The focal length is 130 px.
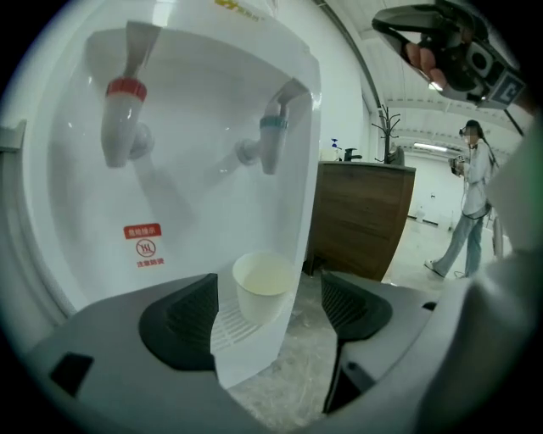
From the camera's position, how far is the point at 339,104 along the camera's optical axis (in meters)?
0.737

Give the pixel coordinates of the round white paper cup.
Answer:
(263, 284)

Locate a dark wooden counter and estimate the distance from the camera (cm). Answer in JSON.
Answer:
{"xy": [361, 215], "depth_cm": 54.1}

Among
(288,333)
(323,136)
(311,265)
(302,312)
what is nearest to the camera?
(288,333)

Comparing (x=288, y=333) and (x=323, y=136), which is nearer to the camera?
(x=288, y=333)

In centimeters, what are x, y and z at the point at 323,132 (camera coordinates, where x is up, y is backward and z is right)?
(50.0, -65.7, 30.6)

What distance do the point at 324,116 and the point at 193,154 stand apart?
2.828 feet

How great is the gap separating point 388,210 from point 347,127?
87.7 centimetres

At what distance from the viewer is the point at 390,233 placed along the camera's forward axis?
17.48 inches

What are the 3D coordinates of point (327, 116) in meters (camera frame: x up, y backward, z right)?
(0.629, -0.652, 0.344)

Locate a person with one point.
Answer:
(471, 199)

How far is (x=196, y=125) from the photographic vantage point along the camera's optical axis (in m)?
0.087

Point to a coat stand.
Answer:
(385,128)

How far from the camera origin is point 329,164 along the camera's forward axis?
60.7 cm

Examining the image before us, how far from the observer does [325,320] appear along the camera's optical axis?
521mm

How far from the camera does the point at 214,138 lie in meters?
0.100

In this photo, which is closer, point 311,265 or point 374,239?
point 374,239

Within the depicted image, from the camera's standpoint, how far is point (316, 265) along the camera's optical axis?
836mm

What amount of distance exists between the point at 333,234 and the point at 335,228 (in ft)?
0.121

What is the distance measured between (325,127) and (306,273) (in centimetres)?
99.7

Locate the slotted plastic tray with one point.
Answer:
(227, 328)

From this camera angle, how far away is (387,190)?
43.1cm
